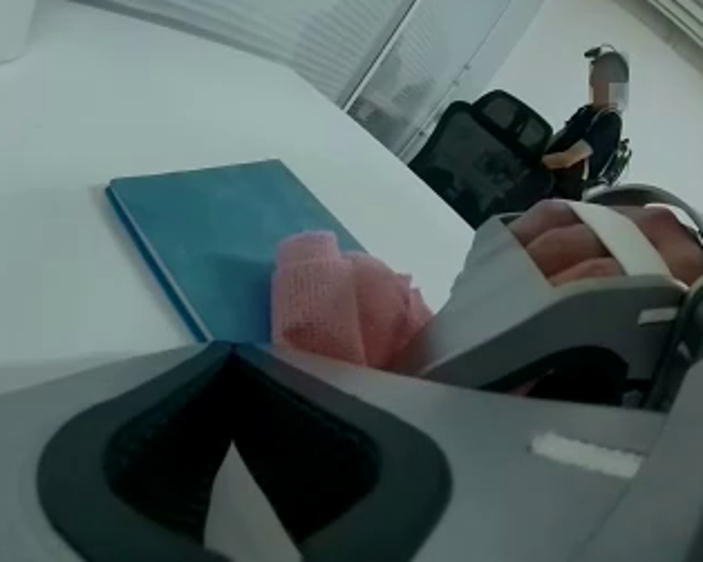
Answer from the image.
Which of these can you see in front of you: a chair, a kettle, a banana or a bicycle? chair
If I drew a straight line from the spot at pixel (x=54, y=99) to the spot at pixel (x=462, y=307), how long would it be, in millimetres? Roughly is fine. 246
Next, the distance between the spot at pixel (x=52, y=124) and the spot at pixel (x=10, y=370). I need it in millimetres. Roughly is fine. 144
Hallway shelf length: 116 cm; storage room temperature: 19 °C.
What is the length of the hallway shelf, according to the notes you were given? 116 cm
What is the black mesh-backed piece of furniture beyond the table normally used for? sitting on
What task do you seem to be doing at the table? wiping a book with a cloth
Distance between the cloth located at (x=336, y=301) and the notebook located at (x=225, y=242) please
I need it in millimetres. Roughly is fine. 68
